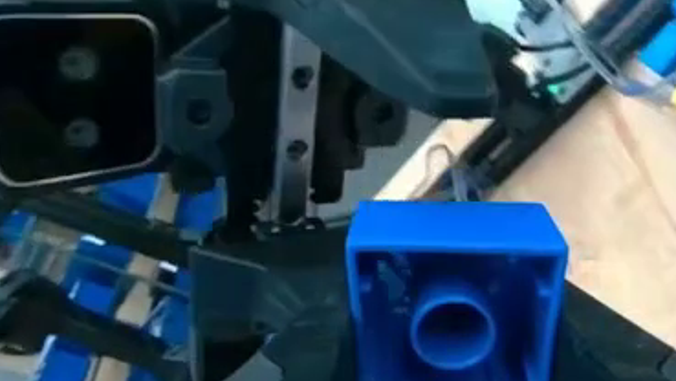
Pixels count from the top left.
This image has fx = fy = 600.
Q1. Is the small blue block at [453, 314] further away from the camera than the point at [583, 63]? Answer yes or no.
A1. no

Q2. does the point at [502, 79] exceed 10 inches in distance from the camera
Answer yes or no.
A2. yes

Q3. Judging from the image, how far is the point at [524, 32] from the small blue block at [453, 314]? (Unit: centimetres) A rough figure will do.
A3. 63 centimetres

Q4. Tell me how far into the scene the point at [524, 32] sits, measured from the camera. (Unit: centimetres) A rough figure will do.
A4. 66 centimetres

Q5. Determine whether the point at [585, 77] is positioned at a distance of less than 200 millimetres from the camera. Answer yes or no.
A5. no

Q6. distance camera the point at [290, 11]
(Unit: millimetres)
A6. 119 millimetres

